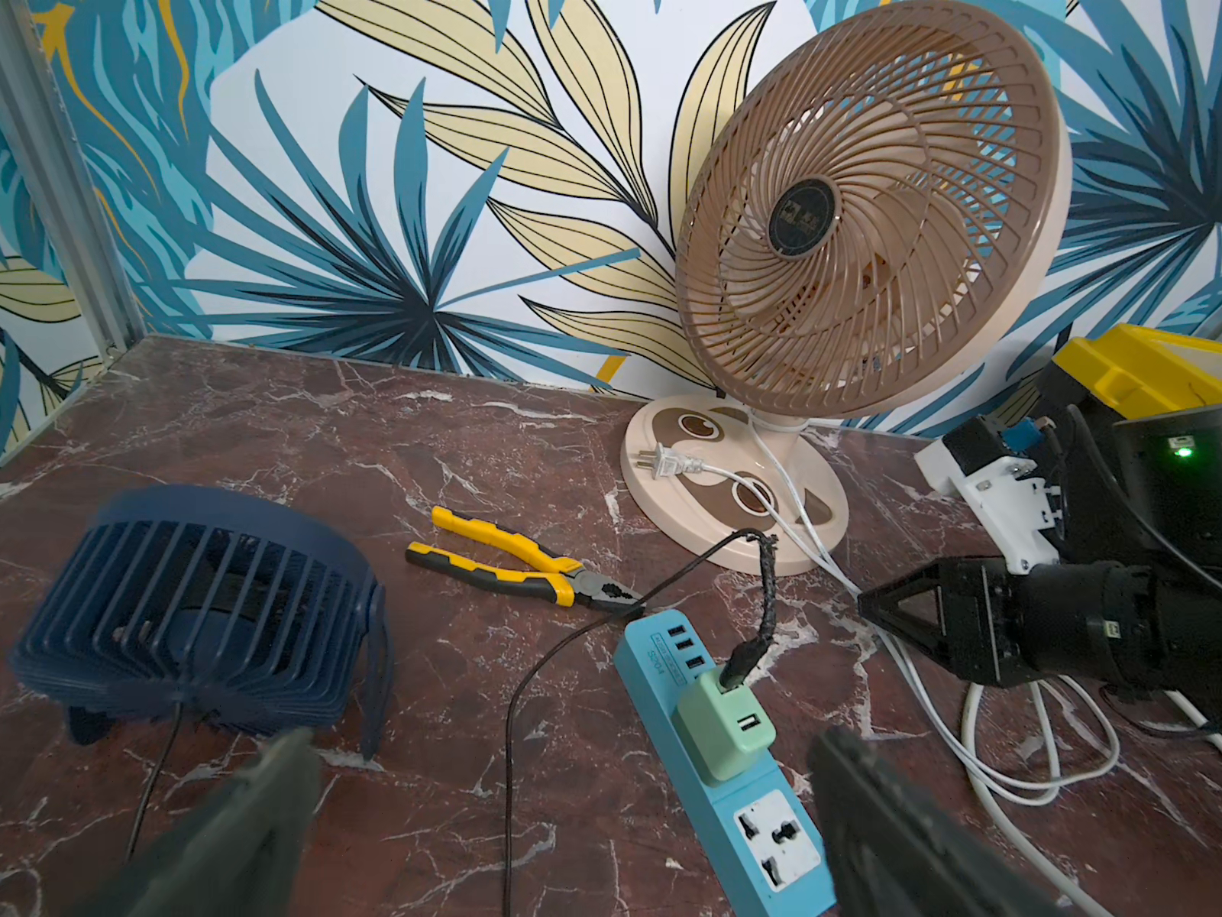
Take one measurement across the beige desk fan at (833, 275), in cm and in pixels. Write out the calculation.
Physical size ≈ 23.8 cm
Opposite edges: (700, 168), (956, 374)
Size in pixels = √((956 - 700)² + (374 - 168)²) = 329 px
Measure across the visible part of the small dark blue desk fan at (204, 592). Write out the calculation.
Physical size ≈ 9.6 cm
Opposite edges: (199, 717), (210, 488)
Size in pixels = √((210 - 199)² + (717 - 488)²) = 229 px
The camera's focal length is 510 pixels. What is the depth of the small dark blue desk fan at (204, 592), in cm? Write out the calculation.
Depth = focal length × physical size / size in pixels = 510 × 9.6 / 229 = 21.4 cm
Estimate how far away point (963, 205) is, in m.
0.276
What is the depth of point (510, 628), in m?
0.357
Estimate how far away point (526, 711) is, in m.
0.319
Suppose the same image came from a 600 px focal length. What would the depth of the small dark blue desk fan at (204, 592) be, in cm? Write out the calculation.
Depth = focal length × physical size / size in pixels = 600 × 9.6 / 229 = 25.2 cm
